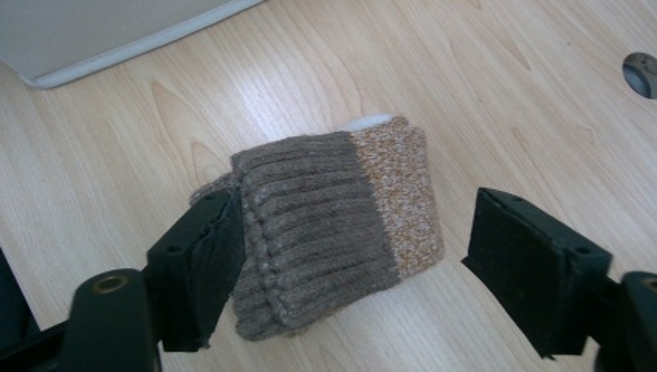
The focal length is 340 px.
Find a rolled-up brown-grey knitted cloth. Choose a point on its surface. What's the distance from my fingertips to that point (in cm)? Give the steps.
Where the fingertips would meet: pixel (354, 211), depth ≈ 11.2 cm
Rolled-up brown-grey knitted cloth: pixel (343, 233), depth ≈ 16.5 cm
Ahead = object depth - fingertip depth = 16.5 - 11.2 = 5.3 cm
Right of the fingertips ≈ -0.1 cm
Down from the fingertips ≈ 1.4 cm
Total distance = √(ahead² + right² + down²) = √(5.3² + (-0.1)² + 1.4²) = 5.5 cm
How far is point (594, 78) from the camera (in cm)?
30.2
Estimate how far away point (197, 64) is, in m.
0.254
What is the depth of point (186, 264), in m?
0.065
